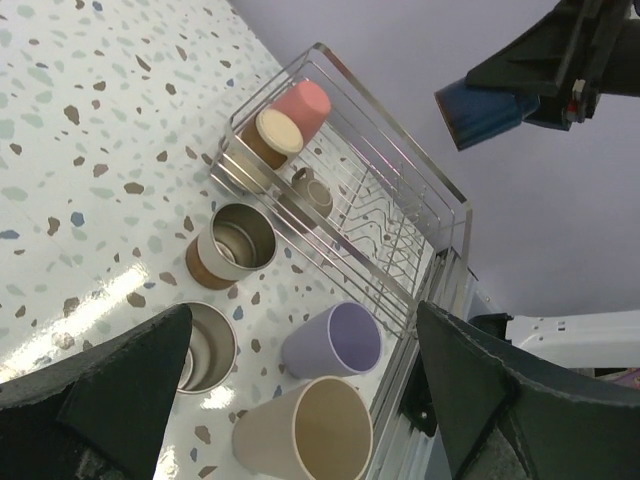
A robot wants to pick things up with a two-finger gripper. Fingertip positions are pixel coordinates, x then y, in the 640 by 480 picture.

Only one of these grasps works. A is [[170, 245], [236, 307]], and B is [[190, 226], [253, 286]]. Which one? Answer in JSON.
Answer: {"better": "B", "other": "slips"}

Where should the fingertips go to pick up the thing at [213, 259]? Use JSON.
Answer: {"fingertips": [[204, 213], [261, 276]]}

